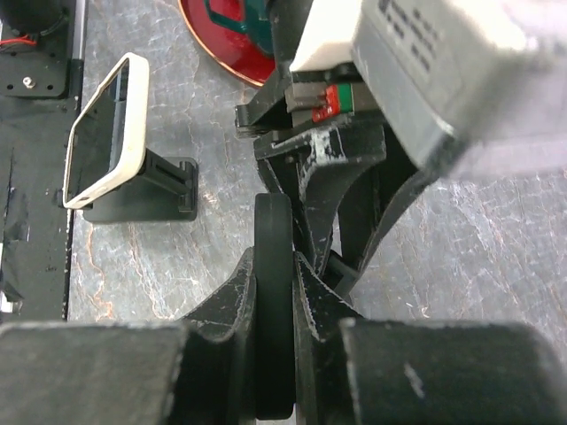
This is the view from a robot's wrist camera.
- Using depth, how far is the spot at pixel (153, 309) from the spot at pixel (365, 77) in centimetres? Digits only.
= 33.9
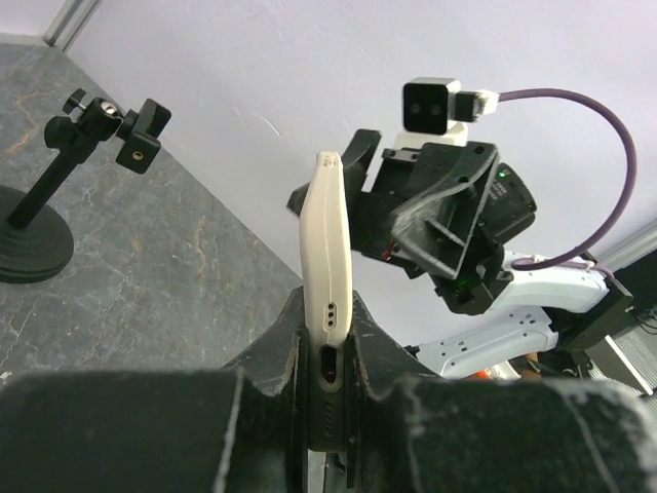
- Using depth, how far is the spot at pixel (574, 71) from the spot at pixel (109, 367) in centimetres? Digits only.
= 81.8
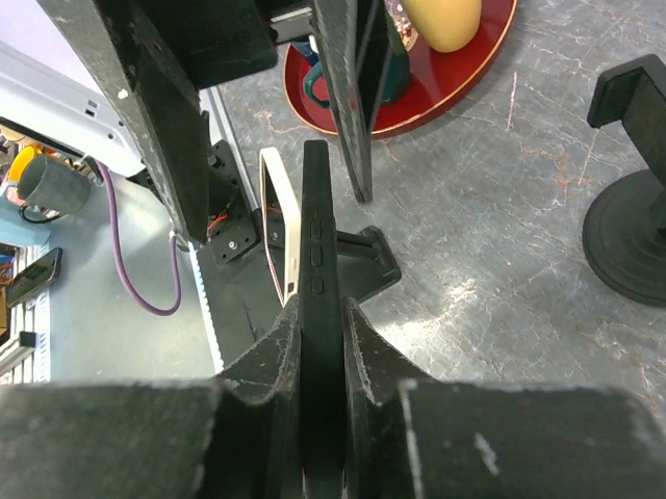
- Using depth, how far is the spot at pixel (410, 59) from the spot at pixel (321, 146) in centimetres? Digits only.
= 36.6
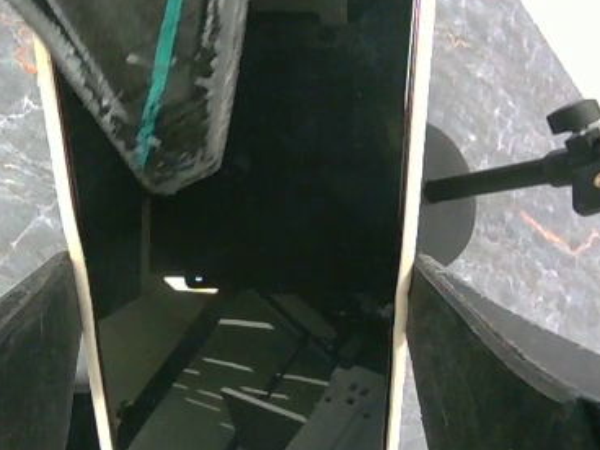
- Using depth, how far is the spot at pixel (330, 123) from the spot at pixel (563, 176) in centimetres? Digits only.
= 28.4
